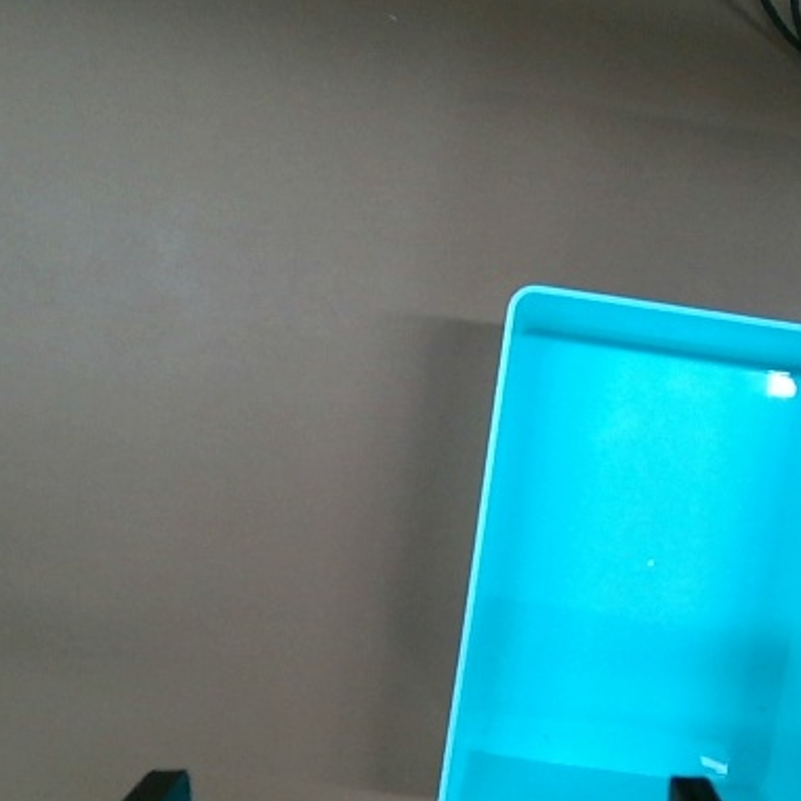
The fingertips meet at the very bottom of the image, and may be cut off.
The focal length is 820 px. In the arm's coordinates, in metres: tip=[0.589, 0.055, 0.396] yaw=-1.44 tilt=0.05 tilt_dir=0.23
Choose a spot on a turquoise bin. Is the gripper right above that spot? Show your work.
Turquoise bin: at (699, 490)
Where the gripper would land: (469, 572)
Offset right in the picture ≈ 0.156 m
Offset up in the picture ≈ 0.039 m
Picture right, in the arm's axes = (cos(yaw), sin(yaw)) = (cos(-1.44), sin(-1.44)) = (0.130, -0.991)
Picture up, in the arm's axes = (-sin(yaw), cos(yaw)) = (0.991, 0.130)
Move = offset right × picture right + offset up × picture up = 0.156 × (0.130, -0.991) + 0.039 × (0.991, 0.130) = (0.059, -0.150) m
Target = tip + move = (0.589, 0.055) + (0.059, -0.150) = (0.648, -0.095) m
Distance to move = √(0.059² + (-0.150)²) = 0.161 m
Lined up (within 0.02 m)? 0.161 ≥ 0.02, so no
